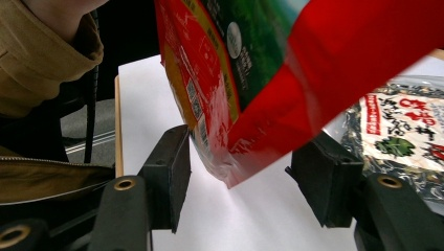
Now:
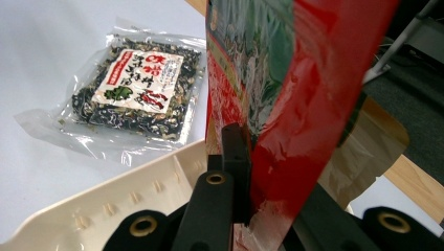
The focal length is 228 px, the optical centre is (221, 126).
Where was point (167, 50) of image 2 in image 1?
[420, 93]
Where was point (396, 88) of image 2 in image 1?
out of view
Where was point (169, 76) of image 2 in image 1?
out of view
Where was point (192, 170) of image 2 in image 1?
out of view
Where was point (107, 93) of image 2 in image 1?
[379, 146]
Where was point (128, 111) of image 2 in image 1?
[426, 173]
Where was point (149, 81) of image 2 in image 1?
[427, 131]
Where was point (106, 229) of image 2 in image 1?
out of view
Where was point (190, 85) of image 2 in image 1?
out of view
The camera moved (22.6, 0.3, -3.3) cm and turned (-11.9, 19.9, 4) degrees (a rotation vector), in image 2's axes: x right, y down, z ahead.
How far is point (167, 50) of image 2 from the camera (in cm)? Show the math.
In image 1: (420, 93)
Lens distortion: small
Without the rotation = (420, 93) rotated by (11.9, -19.9, -4) degrees = (312, 44)
Parallax in x = 312 - 167 = 145 px
Pixels from centre = 312 - 221 = 91 px
Depth = (focal length * move right - pixels from centre * move ahead) / parallax = (228 * 22.6 - 91 * (-3.3)) / 145 = (5152.8 - (-300.3)) / 145 = 5453.1 / 145 = 37.6 cm
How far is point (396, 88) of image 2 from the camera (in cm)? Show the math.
In image 1: out of view, so can't triangulate
Depth by eye ~ 141.4 cm
